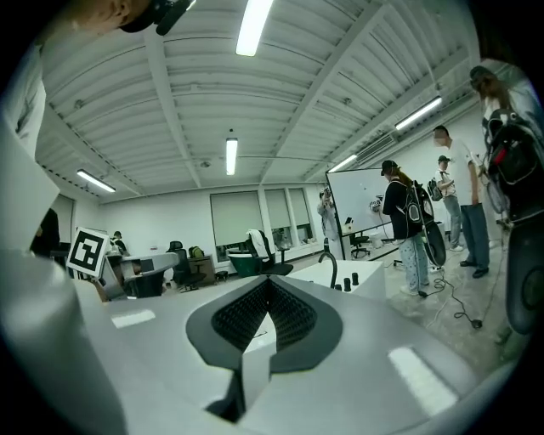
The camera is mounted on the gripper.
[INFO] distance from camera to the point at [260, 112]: 166.4 centimeters.
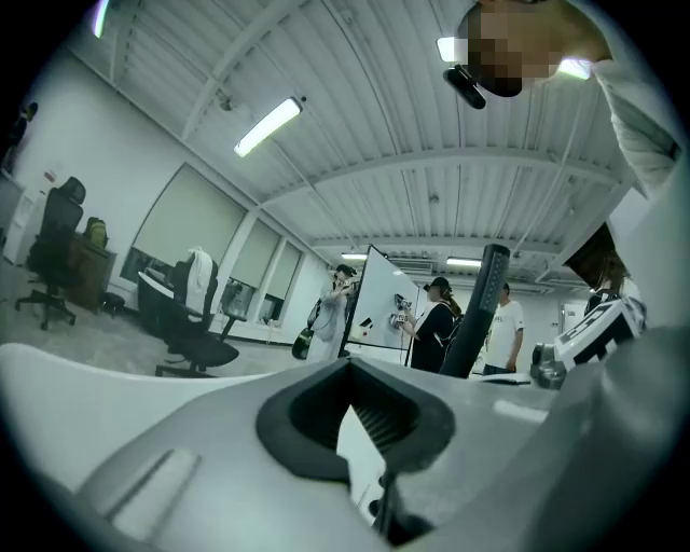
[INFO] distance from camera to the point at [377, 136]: 141.2 centimeters.
